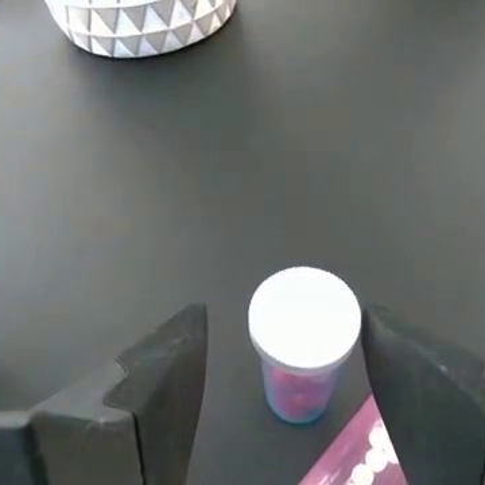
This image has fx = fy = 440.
**Which one is closer up, the white cap seen at <306, 329> or the pink bottle seen at <353, 456>?**
the white cap

**Do you know how wide the white cap seen at <306, 329> is? No need to be exact.**
26 millimetres

